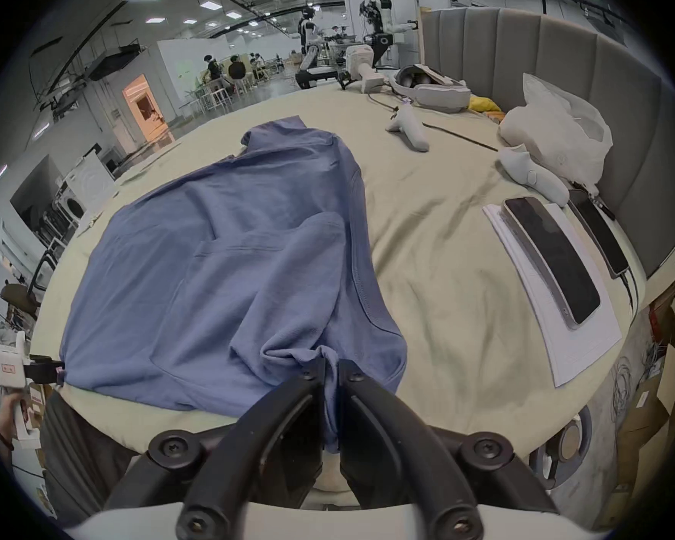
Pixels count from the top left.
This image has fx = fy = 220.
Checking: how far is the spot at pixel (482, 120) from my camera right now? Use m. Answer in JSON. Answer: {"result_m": 0.362}
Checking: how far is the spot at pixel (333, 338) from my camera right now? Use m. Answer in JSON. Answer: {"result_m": 0.140}
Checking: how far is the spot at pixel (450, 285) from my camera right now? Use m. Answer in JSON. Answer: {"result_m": 0.169}
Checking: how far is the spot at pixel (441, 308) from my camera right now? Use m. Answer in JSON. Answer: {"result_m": 0.160}
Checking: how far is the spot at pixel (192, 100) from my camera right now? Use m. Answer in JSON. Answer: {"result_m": 3.778}
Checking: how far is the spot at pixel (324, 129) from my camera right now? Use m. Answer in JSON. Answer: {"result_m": 0.380}
